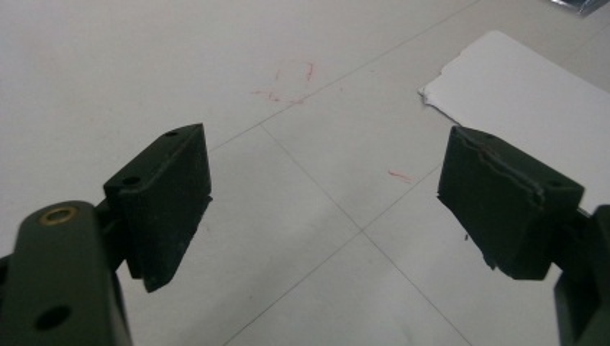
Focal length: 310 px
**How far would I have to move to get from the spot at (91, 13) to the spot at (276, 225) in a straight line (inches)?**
9.7

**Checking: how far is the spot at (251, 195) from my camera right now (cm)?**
17.0

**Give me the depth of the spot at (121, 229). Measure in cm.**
7.3

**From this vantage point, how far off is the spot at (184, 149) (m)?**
0.088

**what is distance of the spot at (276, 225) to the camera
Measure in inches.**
6.3

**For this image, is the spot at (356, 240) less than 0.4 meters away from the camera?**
Yep

